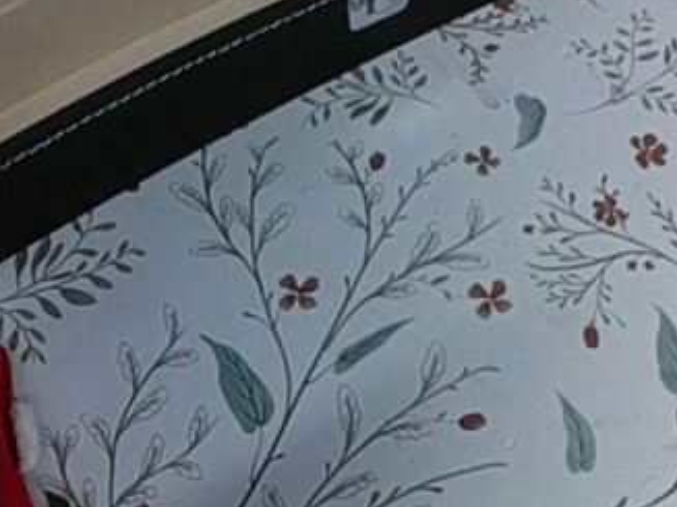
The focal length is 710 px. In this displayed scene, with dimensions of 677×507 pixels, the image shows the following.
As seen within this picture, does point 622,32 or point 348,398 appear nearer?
point 348,398

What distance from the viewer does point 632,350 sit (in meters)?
0.217

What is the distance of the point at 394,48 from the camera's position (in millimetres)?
276

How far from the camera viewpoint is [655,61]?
27.6 cm

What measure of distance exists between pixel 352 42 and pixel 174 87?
0.240 feet

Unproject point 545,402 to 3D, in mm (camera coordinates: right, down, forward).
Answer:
(64, 47, 210)

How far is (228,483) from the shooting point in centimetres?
20.0

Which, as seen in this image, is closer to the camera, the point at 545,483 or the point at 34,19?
the point at 545,483

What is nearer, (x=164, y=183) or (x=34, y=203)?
(x=34, y=203)

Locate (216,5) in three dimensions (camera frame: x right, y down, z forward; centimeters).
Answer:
(-5.2, -10.3, 28.0)

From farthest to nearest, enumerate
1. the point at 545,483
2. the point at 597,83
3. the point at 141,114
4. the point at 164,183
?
the point at 597,83
the point at 164,183
the point at 141,114
the point at 545,483

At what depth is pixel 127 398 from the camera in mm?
212

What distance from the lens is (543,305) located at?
0.739ft

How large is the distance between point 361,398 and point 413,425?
0.70 inches

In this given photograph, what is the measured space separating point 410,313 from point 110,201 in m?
0.113

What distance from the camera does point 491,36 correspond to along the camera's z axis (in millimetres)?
280

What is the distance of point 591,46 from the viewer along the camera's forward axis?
0.279 m

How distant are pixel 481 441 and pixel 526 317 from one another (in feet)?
0.145

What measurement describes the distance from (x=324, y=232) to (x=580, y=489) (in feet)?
0.386

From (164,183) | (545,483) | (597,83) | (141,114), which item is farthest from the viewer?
(597,83)

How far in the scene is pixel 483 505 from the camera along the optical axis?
0.642ft

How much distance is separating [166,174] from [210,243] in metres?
0.033

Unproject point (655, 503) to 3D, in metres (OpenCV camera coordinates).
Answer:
(0.096, 0.079, 0.193)
